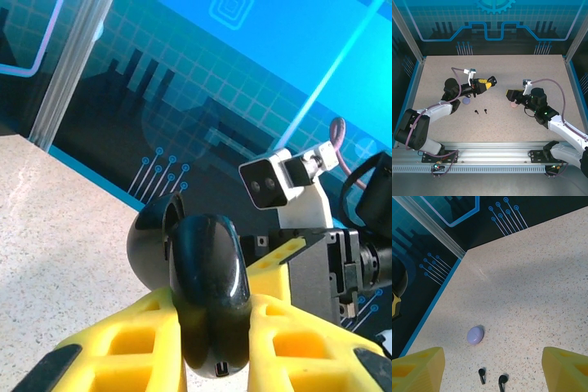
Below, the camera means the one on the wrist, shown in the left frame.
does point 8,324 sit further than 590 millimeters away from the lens no
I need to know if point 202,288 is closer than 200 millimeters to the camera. yes
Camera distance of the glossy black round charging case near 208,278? about 75 millimeters
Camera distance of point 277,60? about 647 millimeters
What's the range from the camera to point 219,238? about 82 millimeters
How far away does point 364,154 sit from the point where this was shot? about 652 millimeters
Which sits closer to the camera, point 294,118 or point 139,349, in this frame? point 139,349
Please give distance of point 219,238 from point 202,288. about 14 millimeters
